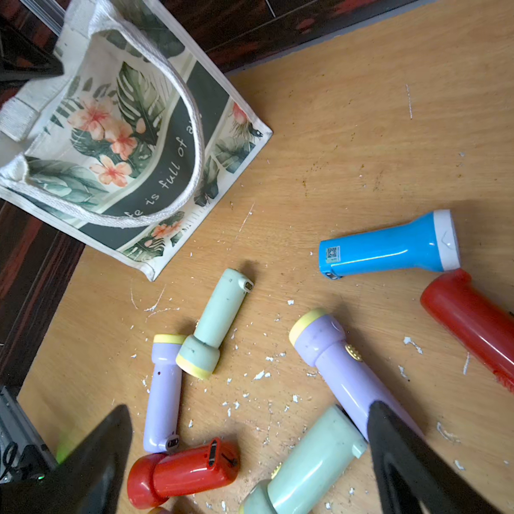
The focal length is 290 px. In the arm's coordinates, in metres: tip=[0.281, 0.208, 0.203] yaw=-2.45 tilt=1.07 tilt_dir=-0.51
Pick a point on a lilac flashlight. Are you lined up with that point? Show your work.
Lilac flashlight: pixel (338, 365)
Where the gripper would land if it went straight down: (367, 424)
Gap right in the picture ≈ -0.014 m
Gap up in the picture ≈ 0.041 m
Picture right, in the arm's axes = (cos(yaw), sin(yaw)) = (cos(-2.45), sin(-2.45)) = (-0.770, -0.638)
Picture up, in the arm's axes = (-sin(yaw), cos(yaw)) = (0.638, -0.770)
Move = gap right × picture right + gap up × picture up = -0.014 × (-0.770, -0.638) + 0.041 × (0.638, -0.770) = (0.037, -0.023) m
Goal = tip + move = (0.281, 0.208) + (0.037, -0.023) = (0.318, 0.185) m
Distance to move = √(0.037² + (-0.023)²) = 0.044 m
Lined up (within 0.02 m)? 0.044 ≥ 0.02, so no
